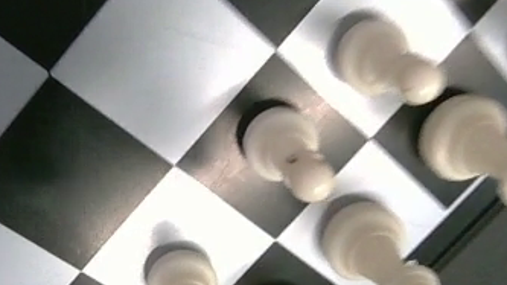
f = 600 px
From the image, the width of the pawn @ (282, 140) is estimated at 14 mm.
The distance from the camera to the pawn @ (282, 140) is 119 mm.
